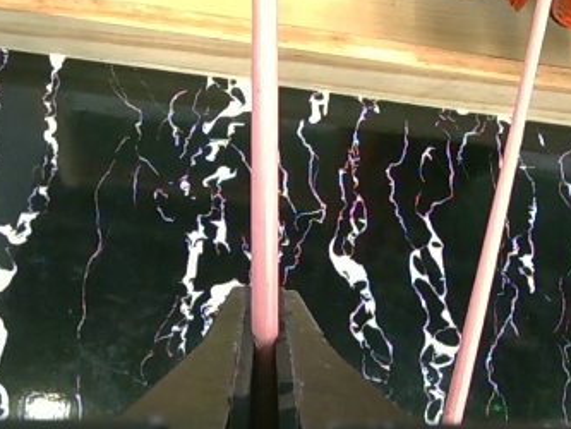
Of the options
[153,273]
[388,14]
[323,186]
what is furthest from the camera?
[388,14]

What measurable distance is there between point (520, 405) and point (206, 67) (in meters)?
0.303

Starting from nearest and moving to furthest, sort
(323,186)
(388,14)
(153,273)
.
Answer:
(153,273) → (323,186) → (388,14)

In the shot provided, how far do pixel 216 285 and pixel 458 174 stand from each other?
0.187 metres

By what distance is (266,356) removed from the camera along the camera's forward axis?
0.374ft

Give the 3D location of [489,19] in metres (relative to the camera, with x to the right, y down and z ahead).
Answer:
(0.155, -0.148, 0.508)

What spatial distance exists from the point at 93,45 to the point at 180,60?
2.25 inches

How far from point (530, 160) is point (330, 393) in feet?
1.419

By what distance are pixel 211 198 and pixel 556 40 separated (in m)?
0.295

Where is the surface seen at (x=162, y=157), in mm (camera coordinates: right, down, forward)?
(-81, -37, 436)

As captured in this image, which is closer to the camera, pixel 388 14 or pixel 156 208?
pixel 156 208

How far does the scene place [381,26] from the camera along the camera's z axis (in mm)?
488

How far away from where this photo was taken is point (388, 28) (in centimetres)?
48.9

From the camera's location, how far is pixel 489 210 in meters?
0.466

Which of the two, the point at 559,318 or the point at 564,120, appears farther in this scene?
the point at 564,120

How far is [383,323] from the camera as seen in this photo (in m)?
0.429

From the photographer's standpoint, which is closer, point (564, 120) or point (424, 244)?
point (424, 244)

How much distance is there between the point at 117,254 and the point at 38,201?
60 mm

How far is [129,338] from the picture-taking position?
0.399 meters

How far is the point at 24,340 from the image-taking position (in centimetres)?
38.8

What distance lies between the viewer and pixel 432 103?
48.0cm

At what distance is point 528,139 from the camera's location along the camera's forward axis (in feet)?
1.606

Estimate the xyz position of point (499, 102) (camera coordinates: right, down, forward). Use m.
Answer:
(0.153, -0.080, 0.477)
